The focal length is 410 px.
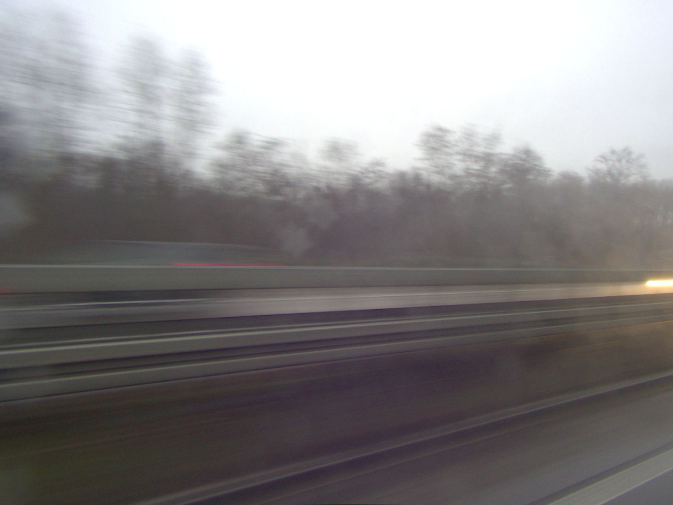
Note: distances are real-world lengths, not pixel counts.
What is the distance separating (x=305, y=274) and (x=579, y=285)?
4.83 metres

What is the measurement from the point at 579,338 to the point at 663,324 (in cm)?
264

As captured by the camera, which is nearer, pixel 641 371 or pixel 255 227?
pixel 641 371

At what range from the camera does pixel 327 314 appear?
4631 millimetres

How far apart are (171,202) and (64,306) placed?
30371 millimetres

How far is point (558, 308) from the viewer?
538 centimetres

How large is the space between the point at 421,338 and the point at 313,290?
1270 mm

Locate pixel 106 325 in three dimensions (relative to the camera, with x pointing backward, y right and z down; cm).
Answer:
(-354, -192, 59)

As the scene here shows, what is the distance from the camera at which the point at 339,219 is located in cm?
4174

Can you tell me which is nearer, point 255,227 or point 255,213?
point 255,227

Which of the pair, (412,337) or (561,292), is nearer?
(412,337)

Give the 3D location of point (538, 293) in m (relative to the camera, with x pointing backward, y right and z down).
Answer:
(-5.39, 2.68, 0.53)

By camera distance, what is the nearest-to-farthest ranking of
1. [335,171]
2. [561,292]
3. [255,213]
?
[561,292] → [255,213] → [335,171]

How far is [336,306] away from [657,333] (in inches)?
225

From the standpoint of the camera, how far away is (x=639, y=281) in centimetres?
657

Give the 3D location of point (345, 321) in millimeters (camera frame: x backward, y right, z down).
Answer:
(-4360, 97, 702)

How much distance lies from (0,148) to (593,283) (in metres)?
32.9

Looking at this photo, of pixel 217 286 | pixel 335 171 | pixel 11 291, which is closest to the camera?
pixel 11 291

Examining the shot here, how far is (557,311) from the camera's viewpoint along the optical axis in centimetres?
538

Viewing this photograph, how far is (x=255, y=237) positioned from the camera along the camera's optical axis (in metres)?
31.8

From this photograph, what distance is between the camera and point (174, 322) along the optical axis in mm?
3762

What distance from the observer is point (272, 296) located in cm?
387

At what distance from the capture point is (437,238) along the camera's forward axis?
487 cm
